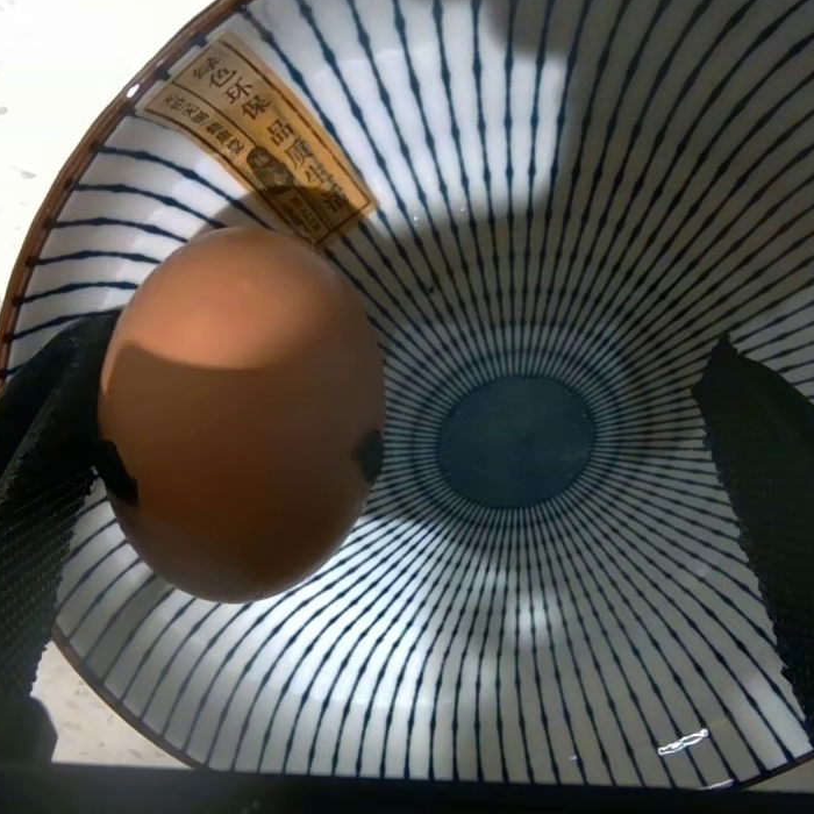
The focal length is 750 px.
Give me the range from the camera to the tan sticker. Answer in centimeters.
Approx. 11.2 centimeters.
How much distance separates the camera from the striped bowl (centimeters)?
Approx. 11.9 centimeters.
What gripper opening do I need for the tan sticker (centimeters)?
Approx. 1.5 centimeters.
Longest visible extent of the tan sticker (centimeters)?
Approx. 3.5 centimeters.
